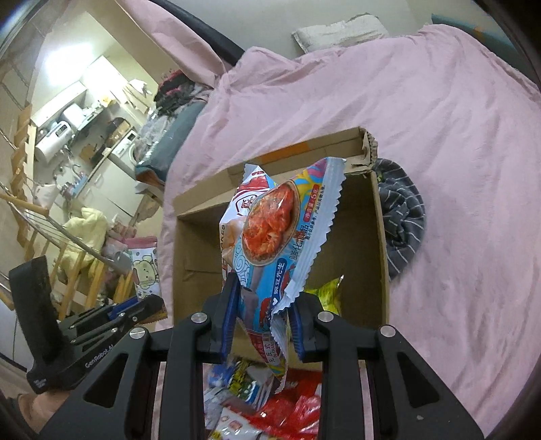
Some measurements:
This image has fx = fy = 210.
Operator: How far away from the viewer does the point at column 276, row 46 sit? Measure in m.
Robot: 1.006 m.
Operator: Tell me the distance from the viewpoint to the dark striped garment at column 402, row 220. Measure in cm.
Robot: 22.4 cm.
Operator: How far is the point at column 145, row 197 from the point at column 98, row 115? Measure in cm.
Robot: 149.3 cm.
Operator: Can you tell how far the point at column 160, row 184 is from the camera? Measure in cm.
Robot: 52.5 cm.
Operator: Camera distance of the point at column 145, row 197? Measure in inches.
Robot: 95.7 in.
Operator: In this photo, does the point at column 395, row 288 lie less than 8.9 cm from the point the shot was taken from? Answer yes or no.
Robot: No.
